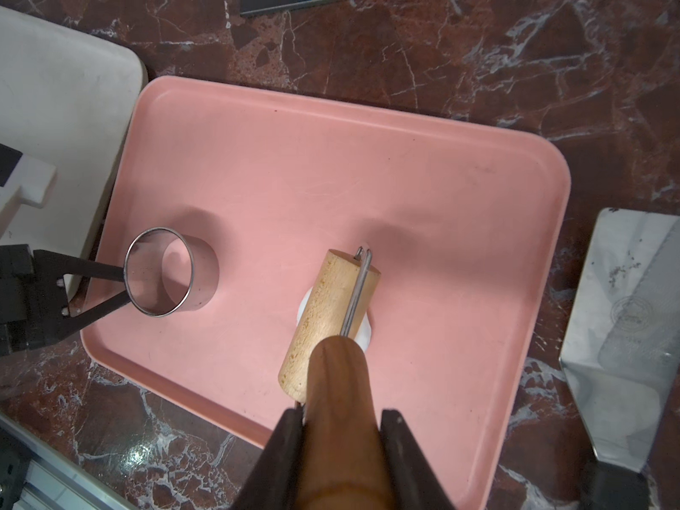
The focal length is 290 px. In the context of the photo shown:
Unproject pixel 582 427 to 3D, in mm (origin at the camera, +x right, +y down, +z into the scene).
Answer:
(165, 109, 193)

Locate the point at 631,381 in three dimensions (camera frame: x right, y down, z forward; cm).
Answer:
(18.7, 7.6, 18.4)

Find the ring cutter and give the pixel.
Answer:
[202,281]

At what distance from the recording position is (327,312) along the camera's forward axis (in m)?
0.179

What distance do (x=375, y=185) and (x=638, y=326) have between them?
195mm

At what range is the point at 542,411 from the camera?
0.199 meters

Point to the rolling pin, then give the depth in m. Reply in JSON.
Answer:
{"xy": [325, 310], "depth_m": 0.180}

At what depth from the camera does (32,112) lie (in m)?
0.334

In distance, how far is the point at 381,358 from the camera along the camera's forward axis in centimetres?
22.4

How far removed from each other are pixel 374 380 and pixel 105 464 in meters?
0.288

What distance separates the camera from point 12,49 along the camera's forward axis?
347 millimetres

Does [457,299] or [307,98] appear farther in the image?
[307,98]

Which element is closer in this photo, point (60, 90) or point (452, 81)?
point (452, 81)

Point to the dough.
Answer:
(366,328)

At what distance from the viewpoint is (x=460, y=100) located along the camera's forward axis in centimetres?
22.4

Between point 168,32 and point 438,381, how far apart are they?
0.402 m

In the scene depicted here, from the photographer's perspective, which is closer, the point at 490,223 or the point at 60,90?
the point at 490,223

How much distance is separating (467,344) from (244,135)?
0.250 meters

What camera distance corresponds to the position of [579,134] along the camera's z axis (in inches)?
8.02

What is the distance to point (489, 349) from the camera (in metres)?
0.207
